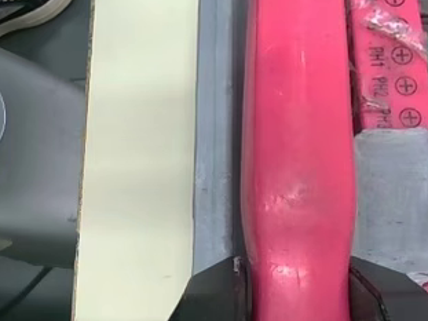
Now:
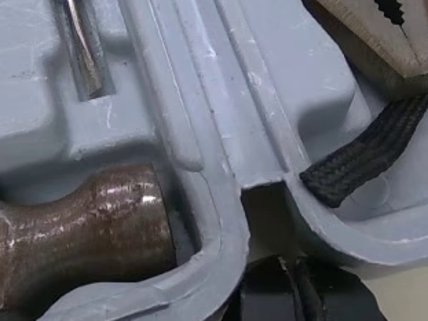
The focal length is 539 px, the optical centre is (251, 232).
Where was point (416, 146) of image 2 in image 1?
out of view
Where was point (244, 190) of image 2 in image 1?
out of view
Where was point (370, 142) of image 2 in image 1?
out of view
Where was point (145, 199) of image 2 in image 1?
out of view
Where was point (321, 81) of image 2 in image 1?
out of view
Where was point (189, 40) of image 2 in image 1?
out of view
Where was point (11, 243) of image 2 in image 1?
out of view
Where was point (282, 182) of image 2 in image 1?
out of view
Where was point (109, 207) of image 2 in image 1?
out of view
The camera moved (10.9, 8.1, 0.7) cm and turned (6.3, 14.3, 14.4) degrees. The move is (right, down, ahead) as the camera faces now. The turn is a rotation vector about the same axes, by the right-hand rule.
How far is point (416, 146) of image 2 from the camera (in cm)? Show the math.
Match in image 1: out of view, so can't triangulate
Estimated depth ≈ 10.7 cm
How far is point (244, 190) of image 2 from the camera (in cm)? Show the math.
Match in image 1: out of view, so can't triangulate
Estimated depth ≈ 8.5 cm
